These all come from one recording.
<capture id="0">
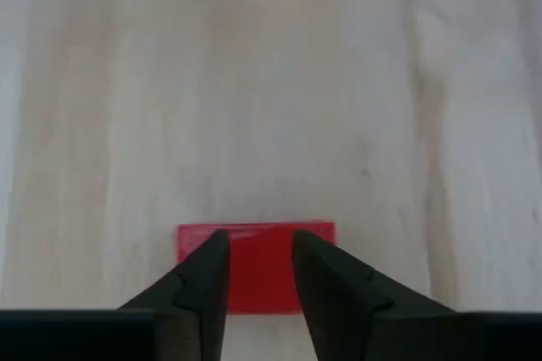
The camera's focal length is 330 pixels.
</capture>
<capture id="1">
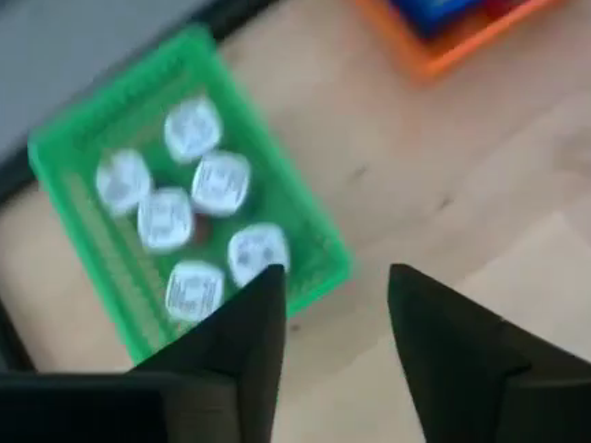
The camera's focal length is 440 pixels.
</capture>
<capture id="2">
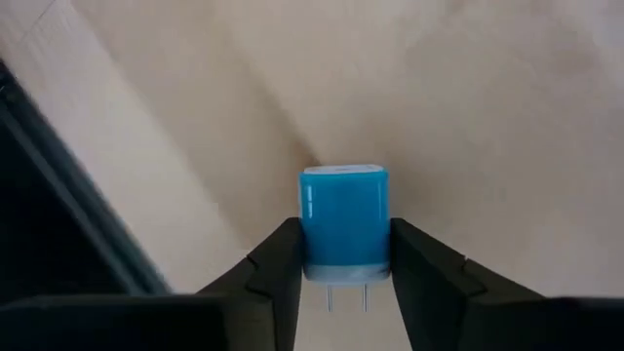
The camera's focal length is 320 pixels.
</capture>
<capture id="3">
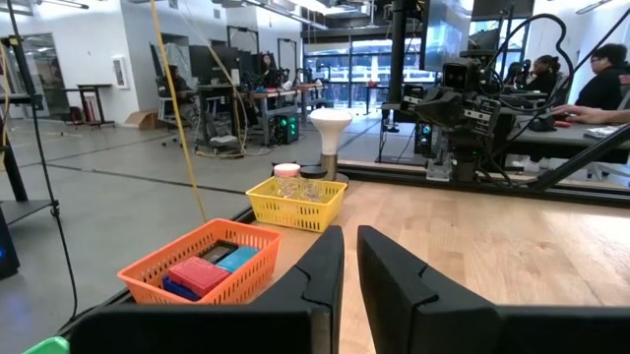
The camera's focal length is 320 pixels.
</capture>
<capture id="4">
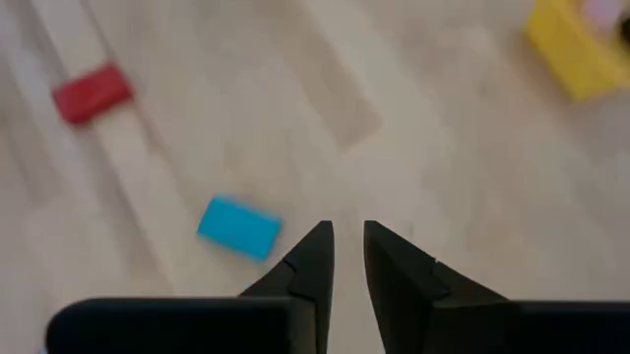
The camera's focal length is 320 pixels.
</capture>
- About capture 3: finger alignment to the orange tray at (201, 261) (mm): left 141 and down 151
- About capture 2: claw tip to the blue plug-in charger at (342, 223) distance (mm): 16
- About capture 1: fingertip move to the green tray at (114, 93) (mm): left 108, up 29 and forward 147
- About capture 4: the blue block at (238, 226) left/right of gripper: left
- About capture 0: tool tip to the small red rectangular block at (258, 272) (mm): 19
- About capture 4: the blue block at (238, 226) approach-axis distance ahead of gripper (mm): 136
